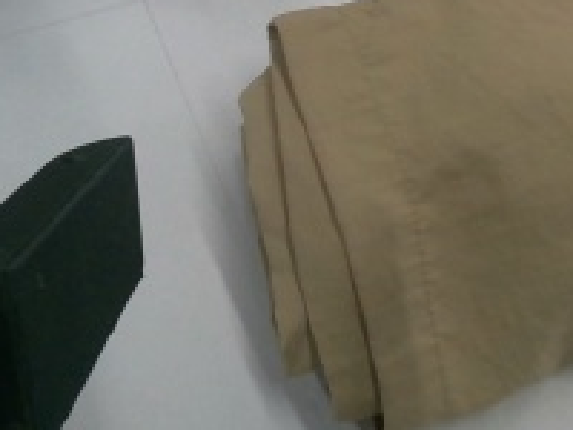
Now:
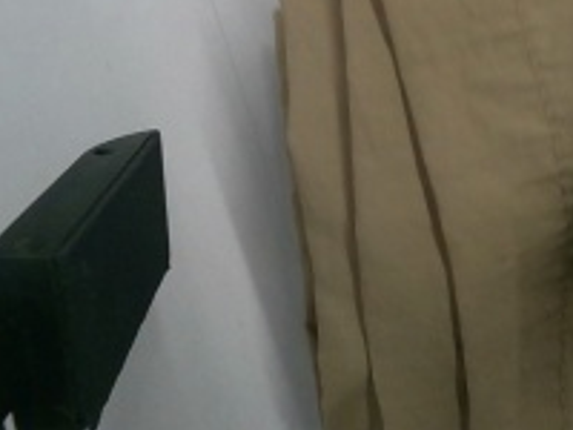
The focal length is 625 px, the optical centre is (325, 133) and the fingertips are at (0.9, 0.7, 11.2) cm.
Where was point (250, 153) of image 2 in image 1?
[229, 221]
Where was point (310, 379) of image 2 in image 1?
[274, 341]
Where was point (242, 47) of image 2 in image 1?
[219, 154]
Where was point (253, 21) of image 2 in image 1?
[226, 136]
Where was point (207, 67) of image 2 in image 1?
[196, 169]
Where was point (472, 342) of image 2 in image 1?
[363, 284]
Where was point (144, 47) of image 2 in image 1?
[151, 159]
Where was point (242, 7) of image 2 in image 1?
[218, 129]
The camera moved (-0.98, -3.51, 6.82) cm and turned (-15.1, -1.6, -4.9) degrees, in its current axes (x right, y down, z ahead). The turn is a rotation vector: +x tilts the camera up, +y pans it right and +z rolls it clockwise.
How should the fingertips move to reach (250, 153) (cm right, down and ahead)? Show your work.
Same point in image 1: (229, 221)
Lens distortion: small
With the camera's turn undone = (229, 221) rotated by (15.1, 1.6, 4.9) degrees = (247, 48)
Shift in y = 48 - 153 = -105 px
Pixels from centre = 48 - 133 = -85 px
Depth = (focal length * move down - pixels from centre * move ahead) / shift = (625 * (-3.51) - (-85) * 6.82) / (-105) = (-2193.75 - (-579.7)) / (-105) = -1614.05 / (-105) = 15.4 cm
Right of the camera = (x - centre x) * depth / focal length = (250 - 325) * 15.4 / 625 = -1.8 cm
Down from the camera = (y - centre y) * depth / focal length = (153 - 133) * 15.4 / 625 = 0.5 cm
From the fingertips = (right, down, depth) - fingertips = (-1.8, 0.5, 15.4) - (0.9, 0.7, 11.2) = (-2.7, -0.2, 4.2) cm
Would closing now pinch that exact spot? no
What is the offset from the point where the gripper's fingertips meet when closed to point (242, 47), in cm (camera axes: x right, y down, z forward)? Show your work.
Same point in image 1: (219, 154)
Lens distortion: small
With the camera's turn undone = (219, 154) rotated by (15.1, 1.6, 4.9) degrees = (240, -22)
Shift in y = -22 - 47 = -69 px
Pixels from centre = -22 - 133 = -155 px
Depth = (focal length * move down - pixels from centre * move ahead) / shift = (625 * (-3.51) - (-155) * 6.82) / (-69) = (-2193.75 - (-1057.1)) / (-69) = -1136.65 / (-69) = 16.5 cm
Right of the camera = (x - centre x) * depth / focal length = (242 - 325) * 16.5 / 625 = -2.2 cm
Down from the camera = (y - centre y) * depth / focal length = (47 - 133) * 16.5 / 625 = -2.3 cm
From the fingertips = (right, down, depth) - fingertips = (-2.2, -2.3, 16.5) - (0.9, 0.7, 11.2) = (-3.1, -3.0, 5.3) cm
Would closing now pinch that exact spot? no
